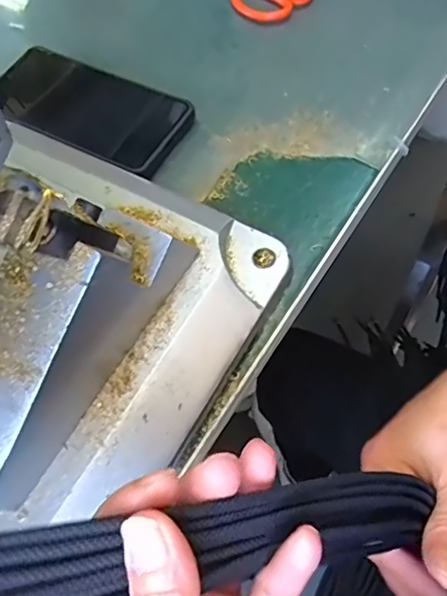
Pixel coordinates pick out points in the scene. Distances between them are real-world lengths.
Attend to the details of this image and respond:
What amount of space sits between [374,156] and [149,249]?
0.628 ft

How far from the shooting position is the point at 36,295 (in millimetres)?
247

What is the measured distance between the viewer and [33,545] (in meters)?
0.16

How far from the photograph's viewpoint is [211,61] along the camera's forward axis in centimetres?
44.3

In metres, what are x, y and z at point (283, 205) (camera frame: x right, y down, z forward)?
(0.041, -0.064, 0.377)

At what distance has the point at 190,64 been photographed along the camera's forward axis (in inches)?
17.49

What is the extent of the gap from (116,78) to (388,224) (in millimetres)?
1087

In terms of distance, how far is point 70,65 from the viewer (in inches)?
17.75

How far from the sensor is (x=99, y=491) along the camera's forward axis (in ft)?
0.92

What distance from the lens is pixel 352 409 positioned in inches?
22.45

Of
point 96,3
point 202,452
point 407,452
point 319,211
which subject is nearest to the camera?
point 407,452

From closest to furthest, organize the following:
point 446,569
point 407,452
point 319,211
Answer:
point 446,569 → point 407,452 → point 319,211

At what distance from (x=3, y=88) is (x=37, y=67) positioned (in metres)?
0.03

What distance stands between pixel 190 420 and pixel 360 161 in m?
0.22

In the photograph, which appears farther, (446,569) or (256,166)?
(256,166)

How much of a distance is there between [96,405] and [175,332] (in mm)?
56

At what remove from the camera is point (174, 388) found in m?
0.30

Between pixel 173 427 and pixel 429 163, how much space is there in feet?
3.84

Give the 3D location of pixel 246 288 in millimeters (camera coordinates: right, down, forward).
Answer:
(14, -6, 335)

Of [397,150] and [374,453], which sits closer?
[374,453]

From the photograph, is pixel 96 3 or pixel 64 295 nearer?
pixel 64 295

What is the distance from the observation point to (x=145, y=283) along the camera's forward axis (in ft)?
0.96

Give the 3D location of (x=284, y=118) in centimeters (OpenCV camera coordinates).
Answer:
(4.7, -13.7, 41.6)
